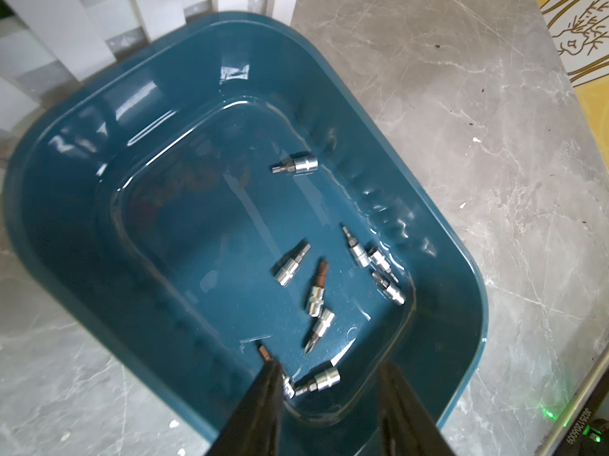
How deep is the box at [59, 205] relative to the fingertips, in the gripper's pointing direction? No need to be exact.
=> About 6cm.
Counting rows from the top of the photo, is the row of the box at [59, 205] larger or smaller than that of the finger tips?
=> Smaller.
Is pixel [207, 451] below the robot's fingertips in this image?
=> Yes.
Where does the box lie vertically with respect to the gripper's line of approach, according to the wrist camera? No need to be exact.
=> Up 4cm.
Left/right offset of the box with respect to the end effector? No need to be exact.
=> Left 12cm.
